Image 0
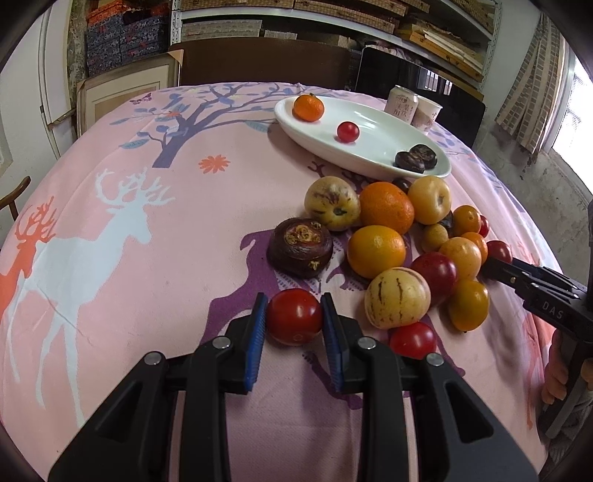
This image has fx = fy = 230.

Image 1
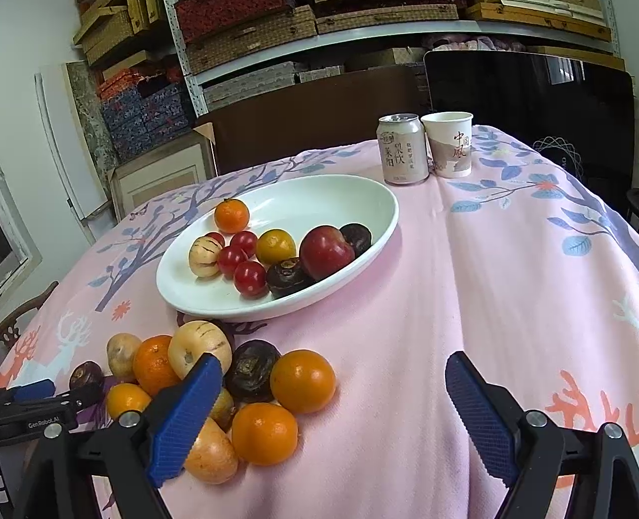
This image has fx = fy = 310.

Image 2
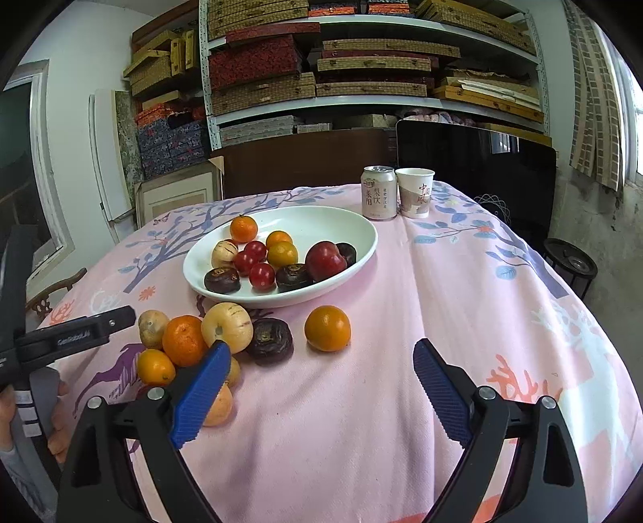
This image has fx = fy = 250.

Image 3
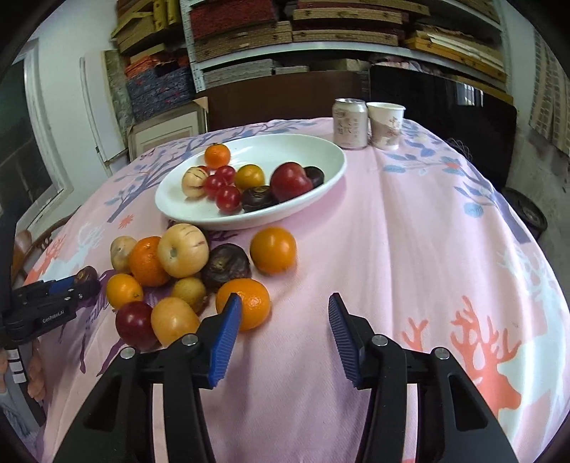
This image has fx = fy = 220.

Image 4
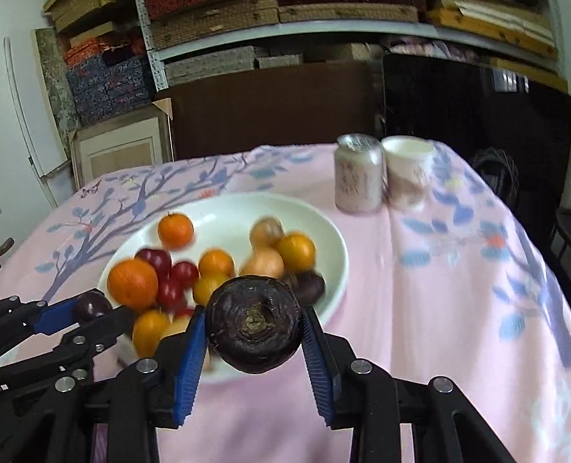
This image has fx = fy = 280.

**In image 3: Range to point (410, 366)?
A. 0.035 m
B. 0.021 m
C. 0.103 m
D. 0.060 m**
D. 0.060 m

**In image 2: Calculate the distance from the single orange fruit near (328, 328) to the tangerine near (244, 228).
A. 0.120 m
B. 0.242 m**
B. 0.242 m

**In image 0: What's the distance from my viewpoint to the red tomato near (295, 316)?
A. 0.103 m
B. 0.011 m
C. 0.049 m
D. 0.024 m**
A. 0.103 m

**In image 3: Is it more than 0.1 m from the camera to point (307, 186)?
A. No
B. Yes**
B. Yes

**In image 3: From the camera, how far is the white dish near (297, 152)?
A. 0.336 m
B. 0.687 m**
A. 0.336 m

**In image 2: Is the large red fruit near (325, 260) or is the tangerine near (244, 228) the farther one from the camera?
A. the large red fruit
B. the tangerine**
B. the tangerine

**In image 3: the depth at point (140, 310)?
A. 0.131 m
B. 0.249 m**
A. 0.131 m

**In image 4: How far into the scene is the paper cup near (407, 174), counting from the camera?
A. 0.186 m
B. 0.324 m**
B. 0.324 m

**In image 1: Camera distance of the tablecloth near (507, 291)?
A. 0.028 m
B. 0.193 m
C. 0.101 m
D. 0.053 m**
B. 0.193 m

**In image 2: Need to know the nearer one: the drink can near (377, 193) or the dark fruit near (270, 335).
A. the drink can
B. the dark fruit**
B. the dark fruit

